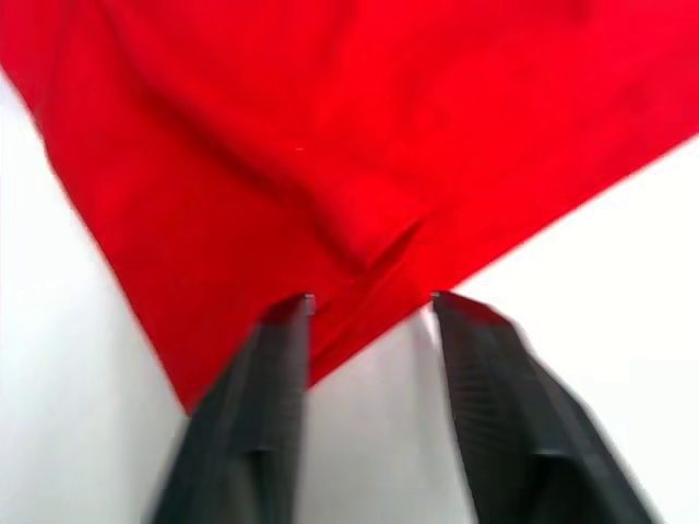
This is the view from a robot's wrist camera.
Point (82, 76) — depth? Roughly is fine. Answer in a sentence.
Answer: From the lens, point (82, 76) is about 15 cm away.
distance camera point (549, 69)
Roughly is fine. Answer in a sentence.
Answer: By my estimate, point (549, 69) is 13 cm from the camera.
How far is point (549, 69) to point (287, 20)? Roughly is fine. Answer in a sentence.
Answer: The straight-line distance between point (549, 69) and point (287, 20) is 9 cm.
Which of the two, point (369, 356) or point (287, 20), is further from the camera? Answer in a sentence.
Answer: Of the two, point (369, 356) and point (287, 20), the farther is point (287, 20).
